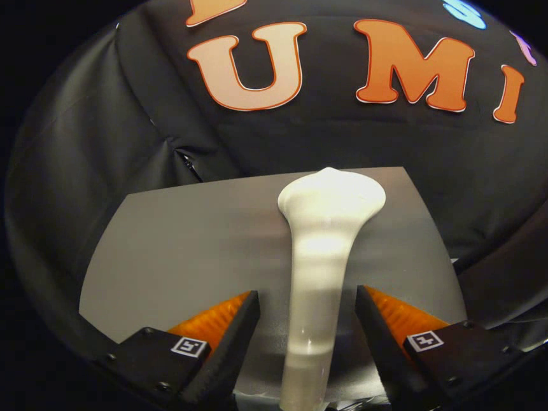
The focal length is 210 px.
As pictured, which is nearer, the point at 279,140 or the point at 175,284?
the point at 175,284

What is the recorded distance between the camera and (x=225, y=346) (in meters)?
0.08

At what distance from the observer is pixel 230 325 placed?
0.10 metres

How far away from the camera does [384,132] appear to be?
0.52 m

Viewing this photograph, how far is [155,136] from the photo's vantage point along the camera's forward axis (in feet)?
2.19

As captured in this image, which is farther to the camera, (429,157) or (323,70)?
(429,157)

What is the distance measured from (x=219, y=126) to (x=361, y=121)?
1.539 feet

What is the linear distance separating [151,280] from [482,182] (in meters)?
1.01

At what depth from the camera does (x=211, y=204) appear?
0.929ft

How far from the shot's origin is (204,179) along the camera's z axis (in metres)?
0.85

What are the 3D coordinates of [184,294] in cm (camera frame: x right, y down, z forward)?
(-9.9, 10.6, 18.9)

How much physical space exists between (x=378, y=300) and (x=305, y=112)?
1.935 feet

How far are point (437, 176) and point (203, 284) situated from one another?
2.525 ft

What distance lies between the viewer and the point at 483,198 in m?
0.53

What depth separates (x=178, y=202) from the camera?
0.31 metres

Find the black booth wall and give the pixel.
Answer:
(103, 120)

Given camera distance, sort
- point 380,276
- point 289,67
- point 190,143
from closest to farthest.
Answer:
point 380,276
point 289,67
point 190,143

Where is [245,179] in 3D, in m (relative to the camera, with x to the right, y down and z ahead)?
(-0.043, -0.045, 0.308)
